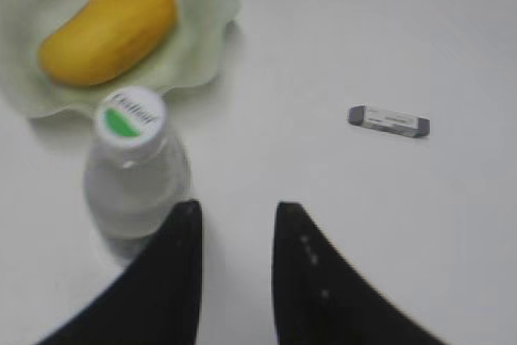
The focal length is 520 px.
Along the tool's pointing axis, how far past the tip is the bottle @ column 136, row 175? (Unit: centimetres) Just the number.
13.2

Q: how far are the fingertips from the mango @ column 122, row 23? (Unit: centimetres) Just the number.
32.2

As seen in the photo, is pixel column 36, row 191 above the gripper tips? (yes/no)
Yes.

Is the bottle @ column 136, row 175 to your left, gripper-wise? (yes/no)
Yes.

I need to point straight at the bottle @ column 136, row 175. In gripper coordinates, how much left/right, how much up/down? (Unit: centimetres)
4.8 left; 5.3 down

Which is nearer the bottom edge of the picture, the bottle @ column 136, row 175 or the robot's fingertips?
The robot's fingertips.

